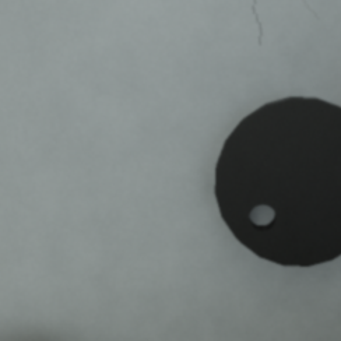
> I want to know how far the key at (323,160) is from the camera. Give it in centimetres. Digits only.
11.4
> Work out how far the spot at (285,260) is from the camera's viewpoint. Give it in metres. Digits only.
0.117
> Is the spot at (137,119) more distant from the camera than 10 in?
Nope
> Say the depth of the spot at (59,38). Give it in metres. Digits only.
0.117
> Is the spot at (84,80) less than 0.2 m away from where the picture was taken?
Yep
